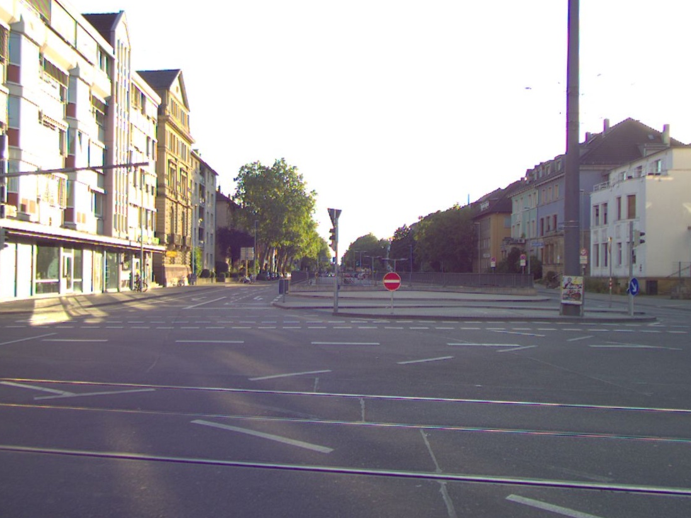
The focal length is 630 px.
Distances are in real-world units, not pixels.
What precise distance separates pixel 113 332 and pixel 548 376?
387 inches

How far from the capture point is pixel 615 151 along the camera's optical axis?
235ft

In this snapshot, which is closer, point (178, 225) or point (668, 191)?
point (668, 191)

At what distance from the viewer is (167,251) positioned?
5777 cm

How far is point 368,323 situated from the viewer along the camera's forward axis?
17978 mm

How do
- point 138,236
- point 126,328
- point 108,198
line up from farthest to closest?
point 138,236 > point 108,198 > point 126,328

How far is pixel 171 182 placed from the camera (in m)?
61.5

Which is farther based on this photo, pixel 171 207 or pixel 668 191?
pixel 171 207

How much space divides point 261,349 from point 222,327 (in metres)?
4.74

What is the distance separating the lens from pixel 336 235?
23.7 m

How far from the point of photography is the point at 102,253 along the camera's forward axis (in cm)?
4124

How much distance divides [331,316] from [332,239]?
4.12m

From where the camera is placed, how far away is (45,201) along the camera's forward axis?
99.2ft

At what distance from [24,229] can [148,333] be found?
17892 millimetres

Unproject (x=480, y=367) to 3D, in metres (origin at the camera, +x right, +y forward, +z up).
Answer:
(2.09, 10.22, -1.66)

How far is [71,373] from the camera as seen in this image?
8504 millimetres

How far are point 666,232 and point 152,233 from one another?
41.7 m

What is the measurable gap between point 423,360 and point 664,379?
343 cm

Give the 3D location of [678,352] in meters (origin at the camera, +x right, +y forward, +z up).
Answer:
(6.15, 12.58, -1.70)

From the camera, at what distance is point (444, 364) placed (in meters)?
10.4

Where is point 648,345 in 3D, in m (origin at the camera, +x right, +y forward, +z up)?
(6.08, 13.59, -1.70)

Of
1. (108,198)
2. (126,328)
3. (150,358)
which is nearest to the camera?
(150,358)

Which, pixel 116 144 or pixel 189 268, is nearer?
pixel 116 144
